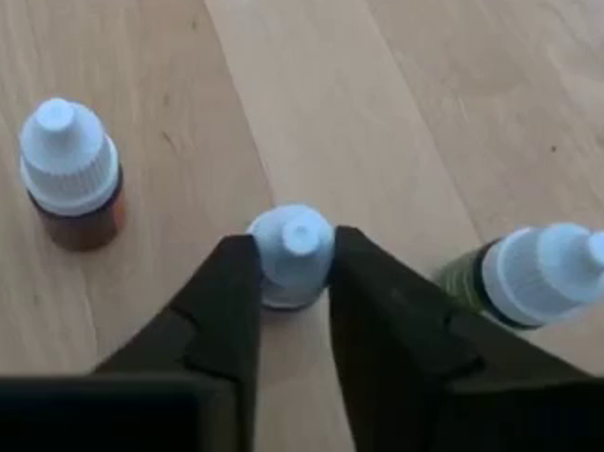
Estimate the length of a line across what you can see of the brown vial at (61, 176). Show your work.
Real size ~ 1.6 cm
Opposite edges: (26, 185), (119, 162)
Apparent size = sqrt((119 - 26)**2 + (185 - 162)**2) = 96 px
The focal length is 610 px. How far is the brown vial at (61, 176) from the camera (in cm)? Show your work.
Distance = focal length * real size / apparent size = 610 * 1.6 / 96 = 10.2 cm
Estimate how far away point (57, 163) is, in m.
0.099
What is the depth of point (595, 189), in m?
0.156
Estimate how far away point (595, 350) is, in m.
0.136
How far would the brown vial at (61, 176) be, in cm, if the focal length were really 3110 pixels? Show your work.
Distance = focal length * real size / apparent size = 3110 * 1.6 / 96 = 51.8 cm
